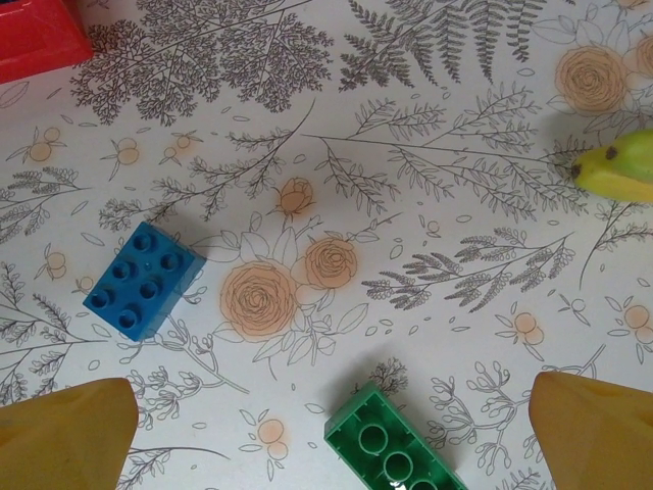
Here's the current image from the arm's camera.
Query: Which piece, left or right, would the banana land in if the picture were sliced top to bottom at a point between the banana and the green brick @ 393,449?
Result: right
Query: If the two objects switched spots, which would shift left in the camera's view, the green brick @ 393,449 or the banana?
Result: the banana
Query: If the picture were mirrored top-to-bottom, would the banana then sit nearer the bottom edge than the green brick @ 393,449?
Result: yes
